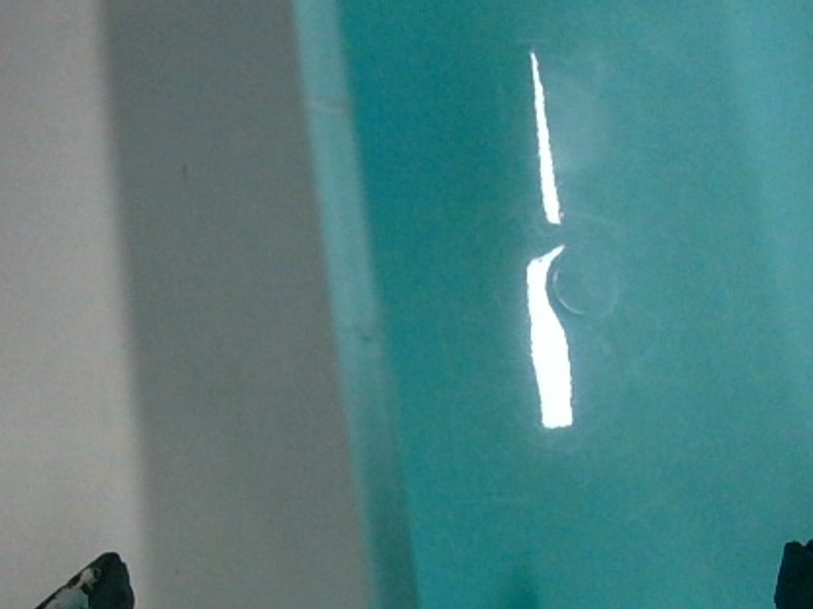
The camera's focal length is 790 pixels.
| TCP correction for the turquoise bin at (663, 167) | right by 0.053 m, up by 0.025 m |
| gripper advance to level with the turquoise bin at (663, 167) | 0.103 m |
